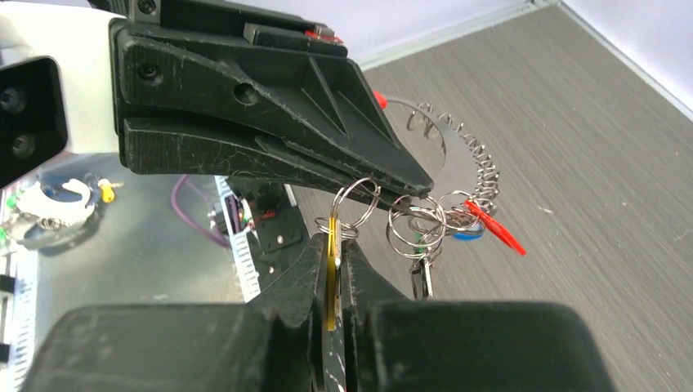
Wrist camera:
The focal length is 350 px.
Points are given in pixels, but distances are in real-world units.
| measured distance the spot at pixel x=60, y=197 to the spot at pixel x=576, y=58 | 1059 millimetres |
| Euclidean distance the spot at pixel x=73, y=167 to the spot at pixel x=225, y=213 | 364 millimetres |
| closest between the spot at pixel x=60, y=197 and the spot at pixel x=161, y=285 | the spot at pixel x=161, y=285 |
| the spot at pixel x=225, y=213 z distance from camera | 629 millimetres |
| sensor-to-spot at pixel x=197, y=230 distance | 619 millimetres |
| depth to the spot at pixel x=73, y=167 | 715 millimetres |
